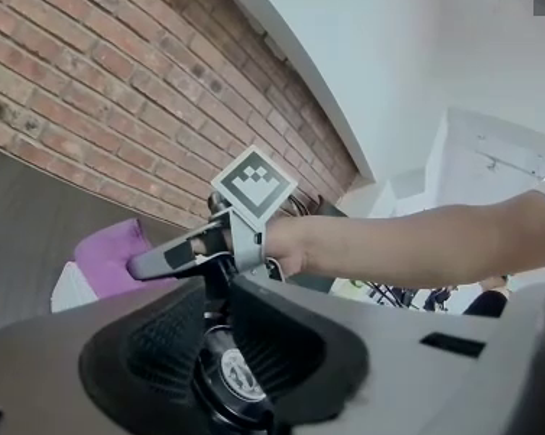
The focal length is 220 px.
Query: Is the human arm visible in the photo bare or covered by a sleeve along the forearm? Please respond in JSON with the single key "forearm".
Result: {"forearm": "bare"}
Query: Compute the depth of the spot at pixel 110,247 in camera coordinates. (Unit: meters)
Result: roughly 0.195 m
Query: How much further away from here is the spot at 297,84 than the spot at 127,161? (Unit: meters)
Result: roughly 0.258 m
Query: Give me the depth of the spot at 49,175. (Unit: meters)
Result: roughly 0.352 m
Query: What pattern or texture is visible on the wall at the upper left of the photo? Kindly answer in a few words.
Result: Rows of reddish bricks
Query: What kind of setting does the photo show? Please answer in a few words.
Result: An indoor room
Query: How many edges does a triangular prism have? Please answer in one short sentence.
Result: A triangular prism has nine edges.
